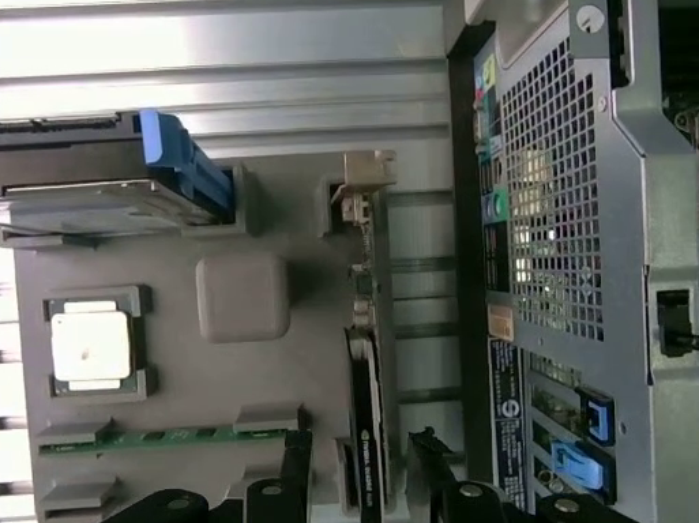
Q1. Does point (x=455, y=516) lie farther from the camera than the gpu at (x=367, y=428)?
Options: Yes | No
A1. No

Q2. How far is point (x=91, y=279) from where the picture was taken?
Options: 17 centimeters | 31 centimeters
A2. 31 centimeters

Q3. Would you say point (x=251, y=361) or point (x=374, y=198) is farther from the camera?
Options: point (x=251, y=361) | point (x=374, y=198)
A3. point (x=251, y=361)

Q4. Depth estimate for point (x=158, y=440), please.
Options: 13 centimeters | 29 centimeters
A4. 29 centimeters

Q5. Give me the range from the camera to point (x=687, y=461).
Options: 29 centimeters | 9 centimeters | 16 centimeters
A5. 16 centimeters

Q6. distance camera point (x=544, y=172)
Options: 23 centimeters | 16 centimeters
A6. 23 centimeters

Q7. Not the pixel distance, the real one: how far is point (x=687, y=461) from the gpu at (x=367, y=428)?
Options: 13 centimeters | 8 centimeters | 5 centimeters
A7. 13 centimeters

